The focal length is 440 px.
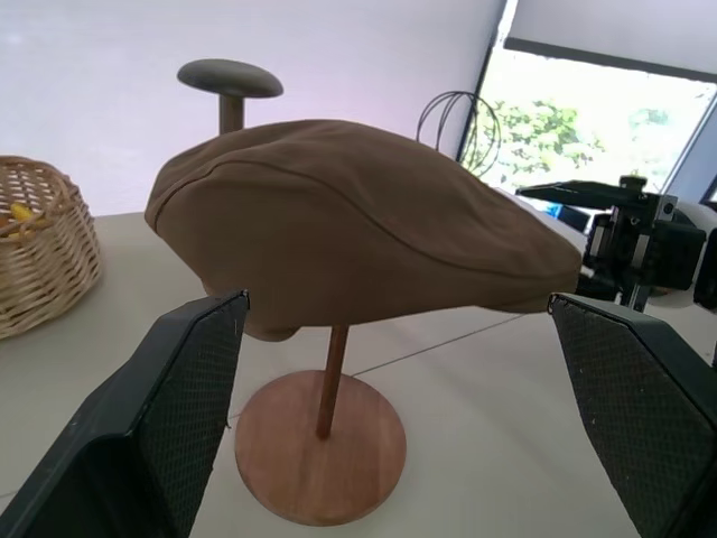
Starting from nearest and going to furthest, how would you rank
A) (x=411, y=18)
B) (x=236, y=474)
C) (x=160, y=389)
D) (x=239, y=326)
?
(x=160, y=389) → (x=239, y=326) → (x=236, y=474) → (x=411, y=18)

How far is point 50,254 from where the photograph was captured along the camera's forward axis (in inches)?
16.51

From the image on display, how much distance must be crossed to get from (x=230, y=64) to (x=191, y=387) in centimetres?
54.1

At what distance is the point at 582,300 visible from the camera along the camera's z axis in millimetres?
94

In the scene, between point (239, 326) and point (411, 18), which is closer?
point (239, 326)

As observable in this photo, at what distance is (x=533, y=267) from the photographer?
22.3 centimetres

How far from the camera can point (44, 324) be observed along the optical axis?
42.5 cm

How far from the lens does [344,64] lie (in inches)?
32.84

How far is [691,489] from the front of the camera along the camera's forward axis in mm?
62

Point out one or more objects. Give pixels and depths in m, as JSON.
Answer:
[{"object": "wicker basket", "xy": [33, 258], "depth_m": 0.403}]

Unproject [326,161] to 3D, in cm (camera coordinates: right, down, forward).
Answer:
(-1.4, -4.9, 19.8)

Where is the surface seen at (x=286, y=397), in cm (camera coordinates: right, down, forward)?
(-6.4, 11.2, 39.2)

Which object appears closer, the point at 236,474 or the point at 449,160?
the point at 449,160

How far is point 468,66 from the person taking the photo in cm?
96.2

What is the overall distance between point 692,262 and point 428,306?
160 mm

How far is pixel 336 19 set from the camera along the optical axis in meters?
0.774

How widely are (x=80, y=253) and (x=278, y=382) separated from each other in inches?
10.06

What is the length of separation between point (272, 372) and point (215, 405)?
0.355 m
